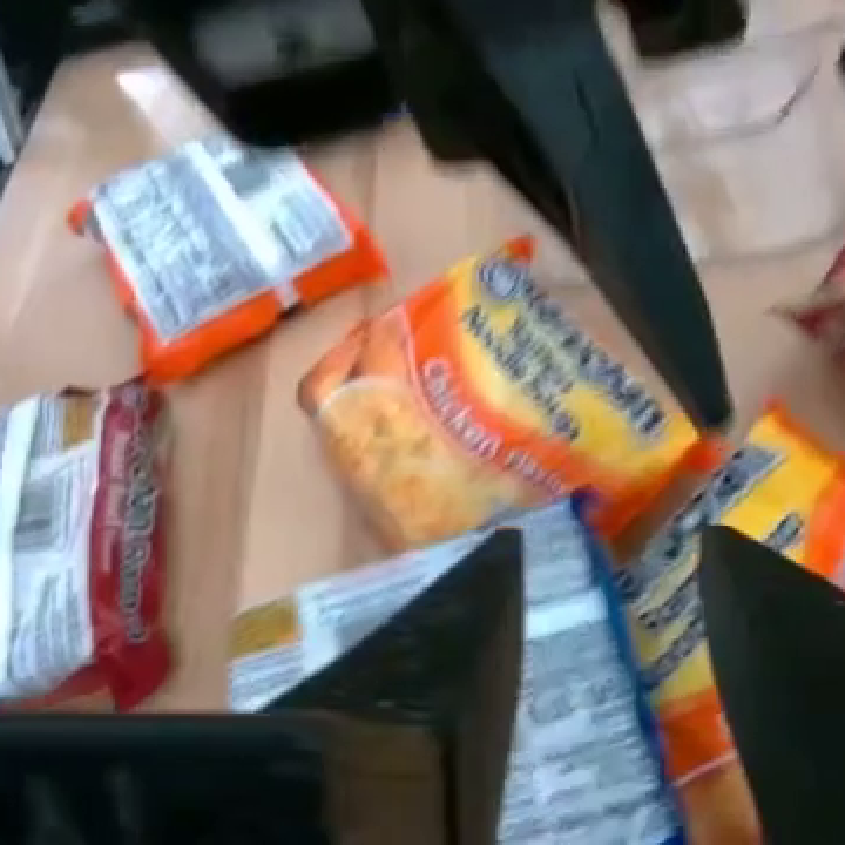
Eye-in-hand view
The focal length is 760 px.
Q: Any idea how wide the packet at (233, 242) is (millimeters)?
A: 101
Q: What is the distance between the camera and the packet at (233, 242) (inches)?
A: 13.2
